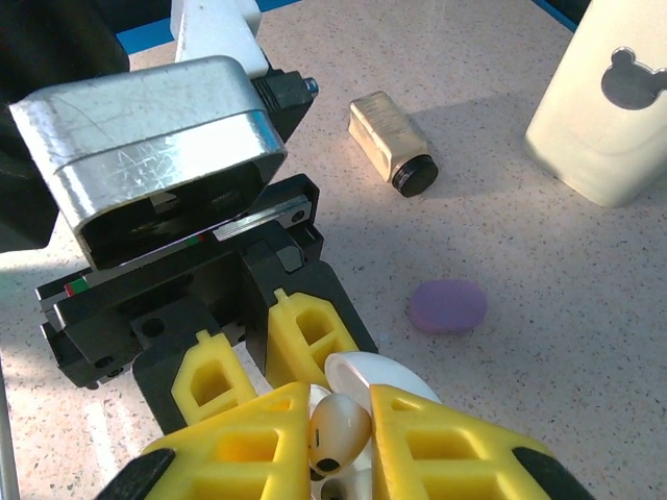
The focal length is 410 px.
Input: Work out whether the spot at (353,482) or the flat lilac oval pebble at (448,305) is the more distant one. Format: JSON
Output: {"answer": "flat lilac oval pebble at (448,305)"}
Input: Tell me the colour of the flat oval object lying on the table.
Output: The flat oval object is light purple.
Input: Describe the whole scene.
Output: Yellow gripper fingers hold a shiny white earbud near an open white case, with a second black and yellow gripper close by. A small bottle, a flat oval object and a pale container with a bear-shaped mark rest on a speckled surface. Sunlight and shadows fall across the scene.
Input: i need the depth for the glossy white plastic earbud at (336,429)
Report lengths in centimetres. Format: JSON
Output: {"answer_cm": 8.2}
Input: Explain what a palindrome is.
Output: A palindrome is a word or phrase that reads the same forwards and backwards, such as "level".
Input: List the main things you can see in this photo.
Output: Robot grippers, earbuds, white case, small bottle, oval object, pale container, speckled surface
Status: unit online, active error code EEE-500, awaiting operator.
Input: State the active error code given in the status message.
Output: EEE-500
